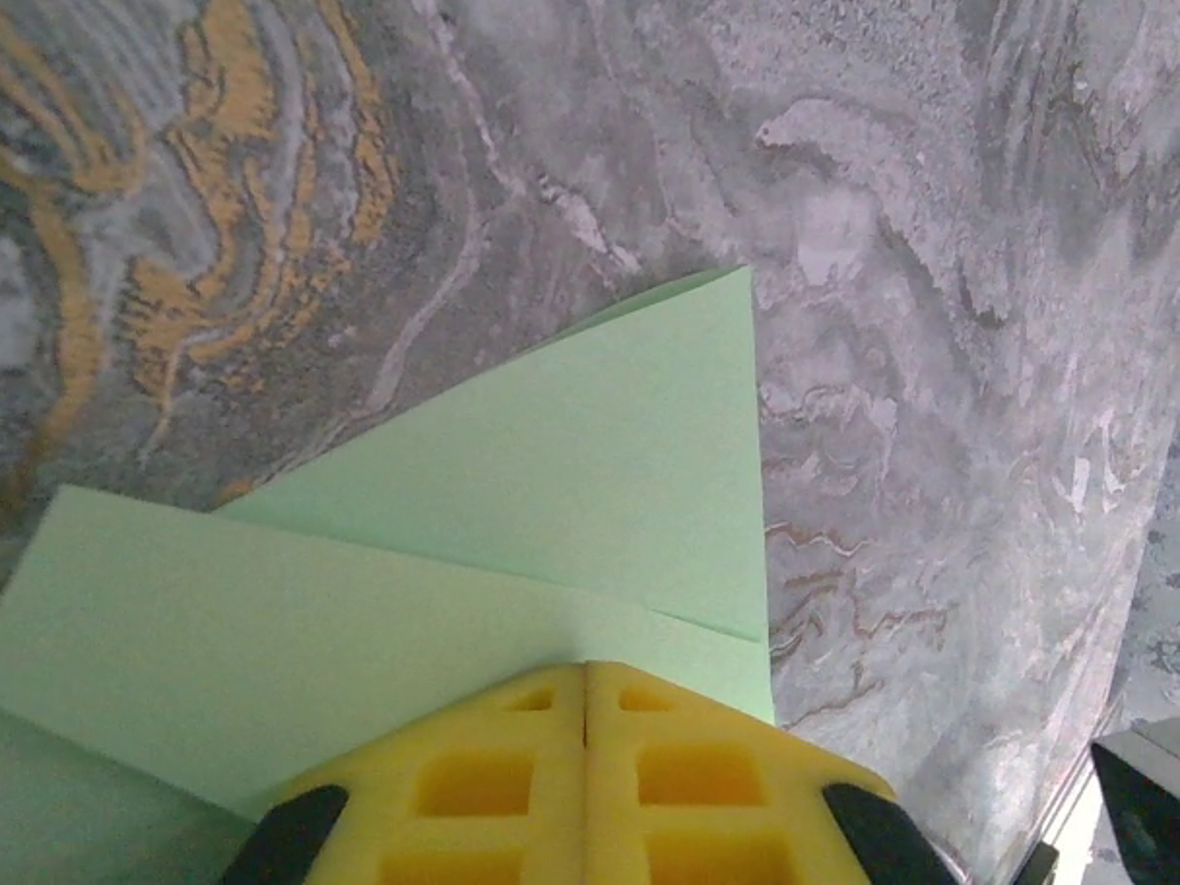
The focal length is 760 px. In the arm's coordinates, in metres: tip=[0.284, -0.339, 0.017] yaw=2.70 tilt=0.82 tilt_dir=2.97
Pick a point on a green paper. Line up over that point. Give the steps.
Green paper: pixel (216, 653)
Going straight down, the gripper lands at: (565, 699)
Error right in the image ~ -0.041 m
Error up in the image ~ 0.025 m
Image right, in the arm's axes = (cos(yaw), sin(yaw)) = (cos(2.70), sin(2.70)) = (-0.904, 0.427)
Image up, in the arm's axes = (-sin(yaw), cos(yaw)) = (-0.427, -0.904)
Move = error right * image right + error up * image up = -0.041 * (-0.904, 0.427) + 0.025 * (-0.427, -0.904) = (0.026, -0.040) m
New position = tip + move = (0.284, -0.339) + (0.026, -0.040) = (0.310, -0.379) m
Distance to move = sqrt(0.026**2 + (-0.040)**2) = 0.048 m
Lined up before moving (within 0.02 m)? 0.048 >= 0.02, so no
